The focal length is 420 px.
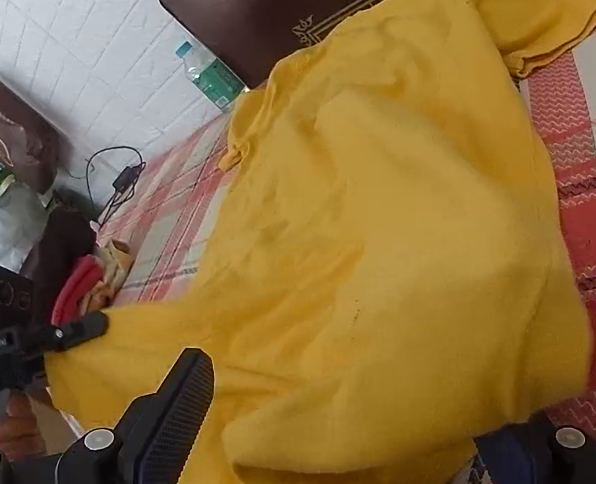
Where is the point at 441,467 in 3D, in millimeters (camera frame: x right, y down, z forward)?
(49, 79, 126)

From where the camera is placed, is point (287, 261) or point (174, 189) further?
point (174, 189)

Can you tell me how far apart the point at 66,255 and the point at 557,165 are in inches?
22.45

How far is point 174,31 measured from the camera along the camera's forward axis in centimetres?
64.4

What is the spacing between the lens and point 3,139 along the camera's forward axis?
0.95m

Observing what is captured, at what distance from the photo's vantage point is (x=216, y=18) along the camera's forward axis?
577 mm

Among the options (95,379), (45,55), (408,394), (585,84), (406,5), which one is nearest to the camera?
(408,394)

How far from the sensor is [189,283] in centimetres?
37.4

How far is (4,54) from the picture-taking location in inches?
32.16

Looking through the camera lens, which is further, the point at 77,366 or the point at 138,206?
the point at 138,206

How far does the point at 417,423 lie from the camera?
0.320 ft

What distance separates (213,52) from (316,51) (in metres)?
0.26

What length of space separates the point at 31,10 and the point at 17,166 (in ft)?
1.67

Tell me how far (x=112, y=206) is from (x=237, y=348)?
2.922 ft

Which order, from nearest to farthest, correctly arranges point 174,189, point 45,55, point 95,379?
point 95,379, point 174,189, point 45,55

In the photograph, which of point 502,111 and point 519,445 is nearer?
point 519,445

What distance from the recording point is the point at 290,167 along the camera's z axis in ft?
1.04

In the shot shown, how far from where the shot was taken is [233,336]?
0.24 meters

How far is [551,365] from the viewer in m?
0.09

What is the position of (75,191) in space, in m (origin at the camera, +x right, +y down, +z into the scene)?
(-0.753, -0.163, 1.276)

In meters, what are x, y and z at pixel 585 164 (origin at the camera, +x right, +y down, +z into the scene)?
(0.124, -0.034, 0.151)

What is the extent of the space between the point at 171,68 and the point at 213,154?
0.29 m

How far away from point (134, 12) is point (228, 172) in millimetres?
424
